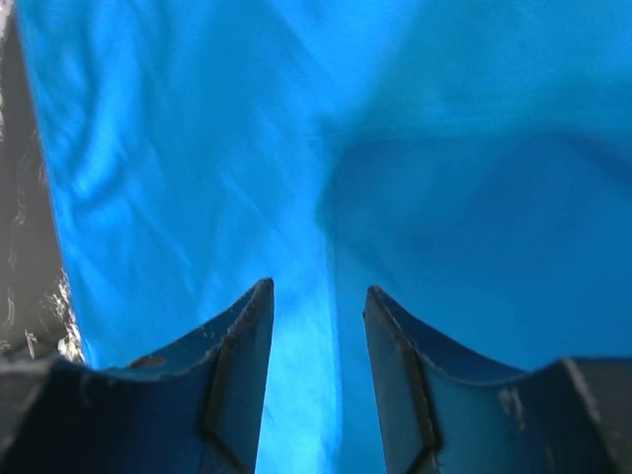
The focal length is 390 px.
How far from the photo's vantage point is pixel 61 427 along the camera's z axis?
0.119 ft

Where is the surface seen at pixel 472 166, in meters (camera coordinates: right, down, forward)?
(0.062, -0.030, 0.157)

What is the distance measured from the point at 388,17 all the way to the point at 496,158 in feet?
0.235

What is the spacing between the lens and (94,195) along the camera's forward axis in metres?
0.251

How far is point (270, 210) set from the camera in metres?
0.201

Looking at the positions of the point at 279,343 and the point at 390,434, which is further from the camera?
the point at 279,343

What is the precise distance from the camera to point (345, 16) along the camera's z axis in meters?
0.162

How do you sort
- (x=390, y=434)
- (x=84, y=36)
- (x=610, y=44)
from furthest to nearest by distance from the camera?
1. (x=84, y=36)
2. (x=610, y=44)
3. (x=390, y=434)

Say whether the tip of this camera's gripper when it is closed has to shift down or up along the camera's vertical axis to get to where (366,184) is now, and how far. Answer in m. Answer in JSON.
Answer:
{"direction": "up", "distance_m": 0.045}

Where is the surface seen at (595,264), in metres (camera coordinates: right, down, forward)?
(0.107, 0.009, 0.148)

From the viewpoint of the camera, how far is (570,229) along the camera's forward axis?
148 mm

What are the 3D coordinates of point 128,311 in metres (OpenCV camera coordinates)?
(-0.133, 0.049, 0.267)

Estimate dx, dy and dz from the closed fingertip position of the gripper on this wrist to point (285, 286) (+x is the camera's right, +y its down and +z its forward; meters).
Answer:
(-0.017, 0.005, 0.060)

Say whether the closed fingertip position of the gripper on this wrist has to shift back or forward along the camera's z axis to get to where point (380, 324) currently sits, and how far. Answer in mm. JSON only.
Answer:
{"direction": "back", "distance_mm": 37}

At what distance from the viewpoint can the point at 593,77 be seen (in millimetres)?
134

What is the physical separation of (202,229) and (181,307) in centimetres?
5.8

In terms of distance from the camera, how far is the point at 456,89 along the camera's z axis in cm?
15.2

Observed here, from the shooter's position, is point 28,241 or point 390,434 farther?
point 28,241

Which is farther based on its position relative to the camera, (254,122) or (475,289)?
(254,122)

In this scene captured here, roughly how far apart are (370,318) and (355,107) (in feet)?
0.303

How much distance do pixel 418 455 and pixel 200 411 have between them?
40 mm

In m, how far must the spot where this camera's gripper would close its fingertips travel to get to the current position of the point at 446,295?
0.065

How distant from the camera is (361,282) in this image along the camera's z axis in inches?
7.48

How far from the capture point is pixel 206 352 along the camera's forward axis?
81mm

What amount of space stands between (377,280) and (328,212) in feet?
0.133

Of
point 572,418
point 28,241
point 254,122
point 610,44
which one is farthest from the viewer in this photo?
point 28,241

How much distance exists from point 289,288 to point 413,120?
105mm
